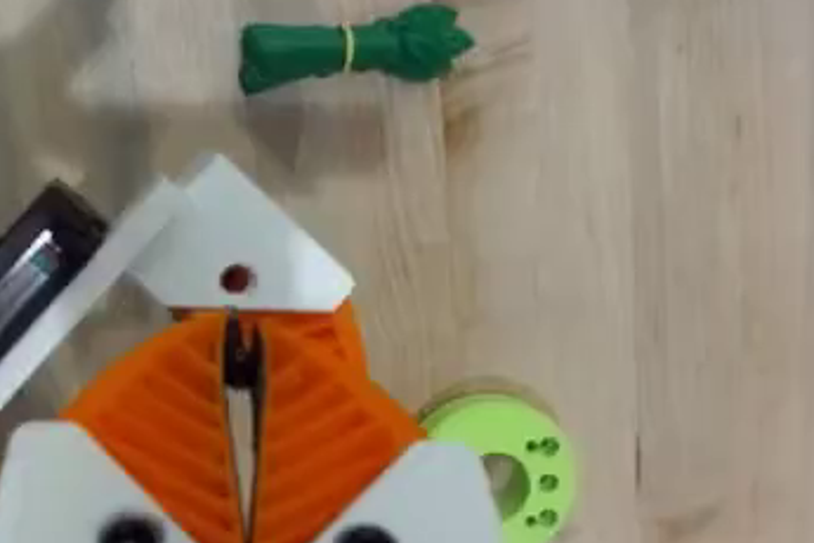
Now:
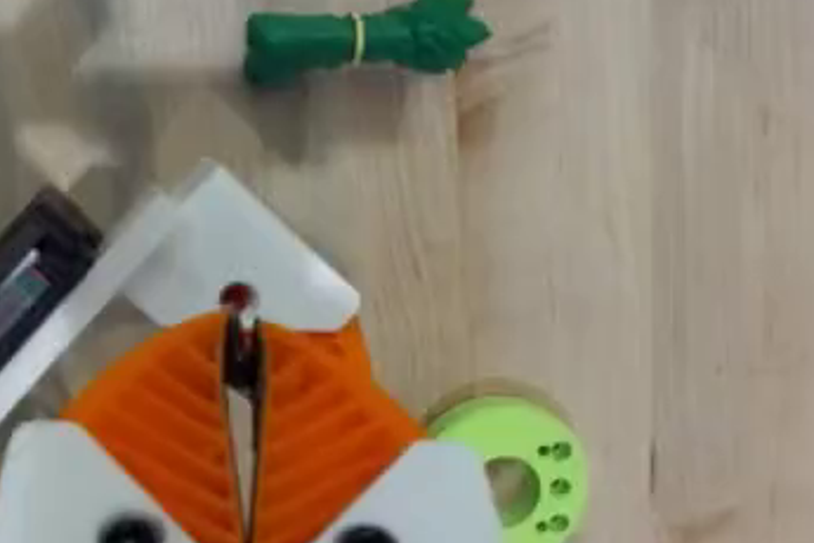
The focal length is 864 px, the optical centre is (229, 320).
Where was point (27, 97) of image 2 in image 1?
[31, 103]
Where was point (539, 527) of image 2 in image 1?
[529, 522]
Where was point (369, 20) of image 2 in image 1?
[358, 30]
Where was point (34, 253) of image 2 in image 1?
[46, 234]
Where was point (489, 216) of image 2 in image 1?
[476, 218]
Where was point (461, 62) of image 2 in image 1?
[446, 71]
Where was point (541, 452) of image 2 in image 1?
[529, 447]
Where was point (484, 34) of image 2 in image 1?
[468, 43]
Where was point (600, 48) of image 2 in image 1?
[579, 58]
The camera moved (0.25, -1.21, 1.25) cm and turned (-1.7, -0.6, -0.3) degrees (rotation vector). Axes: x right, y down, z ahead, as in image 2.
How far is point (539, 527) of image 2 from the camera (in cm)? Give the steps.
Same point in image 1: (529, 522)
Lens distortion: small
With the camera's turn undone = (529, 522) rotated by (1.7, 0.6, 0.3) degrees = (536, 497)
Shift in y = 497 − 527 = -30 px
Pixels from centre = 497 − 320 = 177 px
Depth = (focal length × move down − pixels from centre × move ahead) / shift = (864 × (-1.21) − 177 × 1.25) / (-30) = (-1045.44 − 221.25) / (-30) = -1266.69 / (-30) = 42.2 cm
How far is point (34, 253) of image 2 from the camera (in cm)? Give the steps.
Same point in image 1: (46, 234)
Lens distortion: small
With the camera's turn undone = (46, 234) rotated by (1.7, 0.6, 0.3) degrees = (55, 207)
Shift in y = 207 − 253 = -46 px
Pixels from centre = 207 − 320 = -113 px
Depth = (focal length × move down − pixels from centre × move ahead) / shift = (864 × (-1.21) − (-113) × 1.25) / (-46) = (-1045.44 − (-141.25)) / (-46) = -904.19 / (-46) = 19.7 cm
